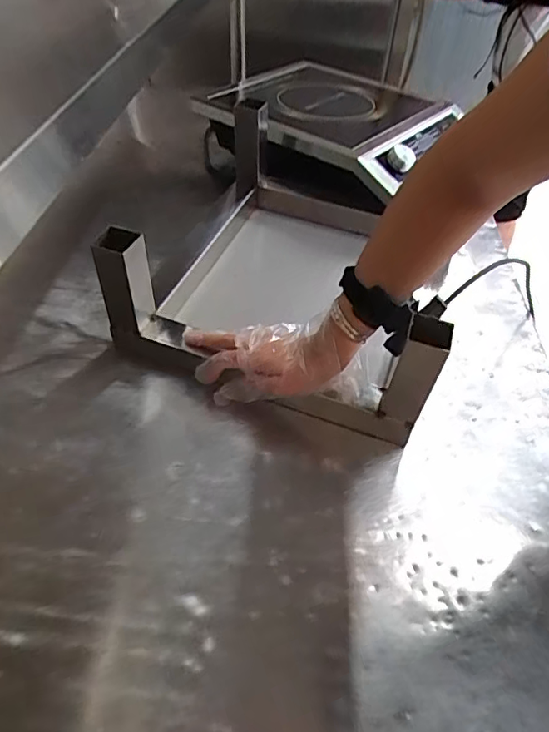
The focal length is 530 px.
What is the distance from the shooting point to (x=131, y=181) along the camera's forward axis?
870 millimetres

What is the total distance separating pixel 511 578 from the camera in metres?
0.453

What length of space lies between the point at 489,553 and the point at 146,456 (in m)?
0.332

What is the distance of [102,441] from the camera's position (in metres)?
0.528

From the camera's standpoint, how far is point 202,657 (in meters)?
0.389

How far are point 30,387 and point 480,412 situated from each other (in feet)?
1.623

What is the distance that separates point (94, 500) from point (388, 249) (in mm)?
347

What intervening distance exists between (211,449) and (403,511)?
0.197m

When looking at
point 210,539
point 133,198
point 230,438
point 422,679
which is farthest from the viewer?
point 133,198

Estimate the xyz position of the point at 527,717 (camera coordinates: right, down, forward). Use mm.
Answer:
(181, 251, 376)

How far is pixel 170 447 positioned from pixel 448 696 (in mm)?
316

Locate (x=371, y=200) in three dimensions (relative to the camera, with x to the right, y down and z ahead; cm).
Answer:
(14.8, -25.3, 80.6)

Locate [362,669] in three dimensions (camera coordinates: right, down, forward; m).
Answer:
(0.066, 0.228, 0.396)

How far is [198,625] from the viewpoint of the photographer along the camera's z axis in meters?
0.407

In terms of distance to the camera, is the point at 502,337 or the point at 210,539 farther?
the point at 502,337

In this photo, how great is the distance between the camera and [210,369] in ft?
1.851

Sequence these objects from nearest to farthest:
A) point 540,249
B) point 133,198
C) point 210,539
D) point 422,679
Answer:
point 422,679 < point 210,539 < point 133,198 < point 540,249

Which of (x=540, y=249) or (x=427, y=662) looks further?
(x=540, y=249)

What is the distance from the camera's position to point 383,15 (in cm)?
170.7

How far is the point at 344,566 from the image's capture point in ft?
1.484

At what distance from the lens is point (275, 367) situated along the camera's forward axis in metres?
0.527

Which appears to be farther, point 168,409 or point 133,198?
point 133,198

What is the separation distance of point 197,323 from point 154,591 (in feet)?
1.078
